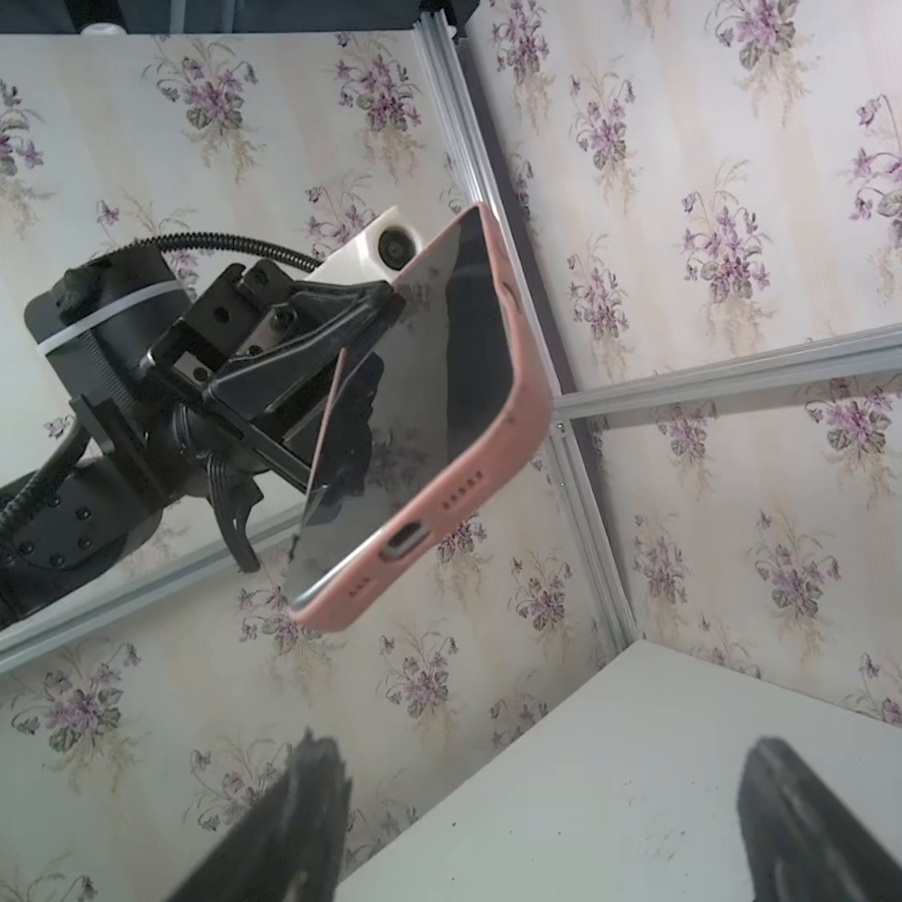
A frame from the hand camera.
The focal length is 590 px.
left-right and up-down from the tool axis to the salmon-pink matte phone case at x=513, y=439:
Left 0.003 meters / up 0.036 meters.
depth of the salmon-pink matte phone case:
0.110 meters.
